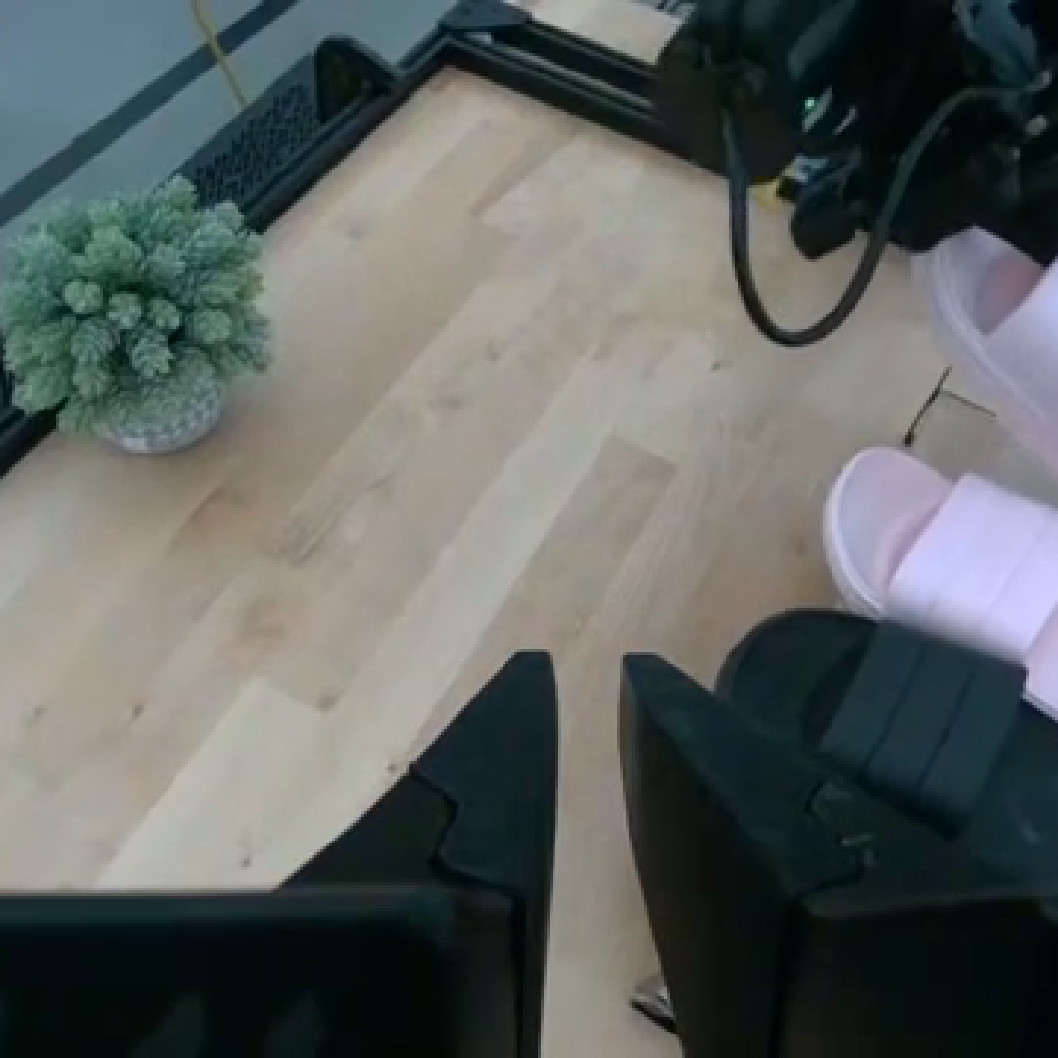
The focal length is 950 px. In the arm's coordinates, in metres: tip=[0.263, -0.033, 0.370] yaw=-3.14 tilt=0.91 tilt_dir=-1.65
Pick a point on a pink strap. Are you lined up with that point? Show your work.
Pink strap: pixel (1003, 553)
Going straight down, the gripper lands at: (445, 1019)
Gap right in the picture: about 0.266 m
Gap up in the picture: about 0.203 m
Picture right, in the arm's axes = (cos(yaw), sin(yaw)) = (cos(-3.14), sin(-3.14)) = (-1.000, -0.002)
Picture up, in the arm's axes = (-sin(yaw), cos(yaw)) = (0.002, -1.000)
Move = gap right * picture right + gap up * picture up = 0.266 * (-1.000, -0.002) + 0.203 * (0.002, -1.000) = (-0.266, -0.204) m
Goal = tip + move = (0.263, -0.033) + (-0.266, -0.204) = (-0.003, -0.237) m
Distance to move = sqrt((-0.266)^2 + (-0.204)^2) = 0.335 m
Lined up (within 0.02 m)? 0.335 >= 0.02, so no
